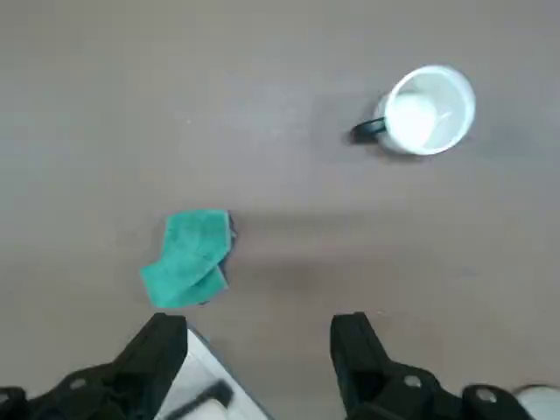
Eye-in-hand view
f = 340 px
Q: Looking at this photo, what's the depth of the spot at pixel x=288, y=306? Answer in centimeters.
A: The camera is 49.6 cm from the spot at pixel x=288, y=306.
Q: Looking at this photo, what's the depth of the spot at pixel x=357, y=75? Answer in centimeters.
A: The camera is 44.9 cm from the spot at pixel x=357, y=75.
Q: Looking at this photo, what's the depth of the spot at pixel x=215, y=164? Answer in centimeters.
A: The camera is 46.7 cm from the spot at pixel x=215, y=164.
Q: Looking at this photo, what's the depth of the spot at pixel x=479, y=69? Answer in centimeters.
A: The camera is 44.6 cm from the spot at pixel x=479, y=69.
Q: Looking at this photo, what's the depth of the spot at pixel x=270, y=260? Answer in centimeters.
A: The camera is 48.6 cm from the spot at pixel x=270, y=260.
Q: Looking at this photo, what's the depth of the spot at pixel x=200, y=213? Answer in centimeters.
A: The camera is 46.2 cm from the spot at pixel x=200, y=213.
